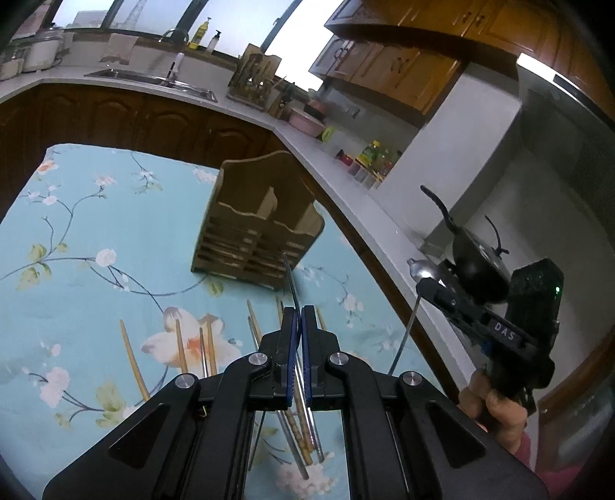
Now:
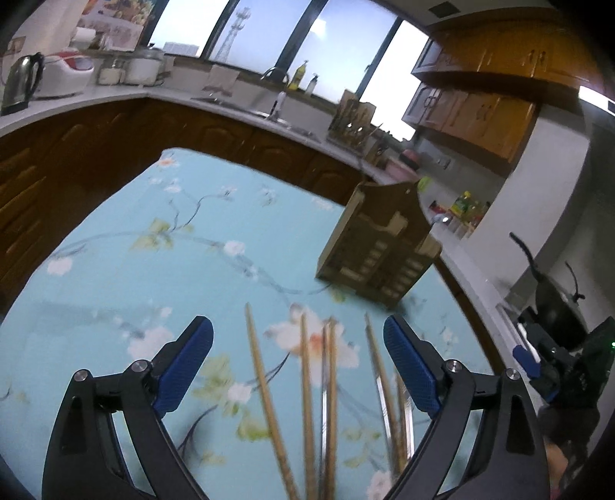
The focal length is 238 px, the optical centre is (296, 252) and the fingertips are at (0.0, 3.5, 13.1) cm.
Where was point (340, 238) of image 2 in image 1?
[204, 229]
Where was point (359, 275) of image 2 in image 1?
[233, 263]
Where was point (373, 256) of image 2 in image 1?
[243, 243]
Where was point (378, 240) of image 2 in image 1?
[246, 226]
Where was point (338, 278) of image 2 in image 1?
[213, 268]
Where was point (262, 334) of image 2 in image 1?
[140, 350]
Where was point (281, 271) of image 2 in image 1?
[152, 273]
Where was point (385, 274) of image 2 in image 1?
[261, 258]
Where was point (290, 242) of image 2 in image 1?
[163, 233]
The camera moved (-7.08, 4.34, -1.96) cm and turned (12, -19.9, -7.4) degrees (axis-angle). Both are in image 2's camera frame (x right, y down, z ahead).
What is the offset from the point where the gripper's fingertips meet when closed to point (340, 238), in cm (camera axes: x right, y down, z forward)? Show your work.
Same point in image 1: (204, 229)
Lens distortion: too large to triangulate
Estimated depth ≈ 31.2 cm
Right of the camera = (x - centre x) × depth / focal length = (340 - 296) × 31.2 / 238 = 5.8 cm
Down from the camera = (y - centre y) × depth / focal length = (238 - 252) × 31.2 / 238 = -1.8 cm
Offset = (right, down, depth) - fingertips = (5.8, -1.8, 31.2) - (0.0, 3.5, 13.1) = (5.8, -5.3, 18.1) cm
Between the fingers? no
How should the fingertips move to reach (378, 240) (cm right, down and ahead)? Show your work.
Same point in image 1: (246, 226)
Lens distortion: too large to triangulate
Estimated depth ≈ 30.3 cm
Right of the camera ≈ 10.9 cm
Down from the camera ≈ -1.7 cm
Offset = (right, down, depth) - fingertips = (10.9, -1.7, 30.3) - (0.0, 3.5, 13.1) = (10.9, -5.2, 17.2) cm
Between the fingers? no
